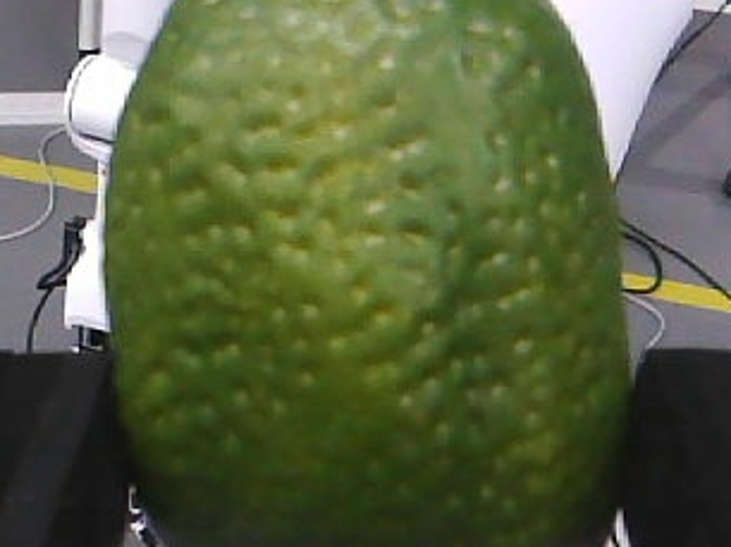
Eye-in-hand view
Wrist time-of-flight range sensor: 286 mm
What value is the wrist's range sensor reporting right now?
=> The wrist's time-of-flight range sensor reads 286 mm.
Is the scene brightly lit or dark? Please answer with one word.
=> Bright
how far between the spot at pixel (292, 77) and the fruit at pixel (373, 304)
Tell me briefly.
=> Straight line: 2.1 cm.
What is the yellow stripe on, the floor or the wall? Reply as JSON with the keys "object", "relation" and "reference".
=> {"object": "yellow stripe", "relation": "on", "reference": "floor"}
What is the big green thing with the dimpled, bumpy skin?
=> A green citrus fruit
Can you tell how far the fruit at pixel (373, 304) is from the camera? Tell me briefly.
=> Depth: 10.3 cm.
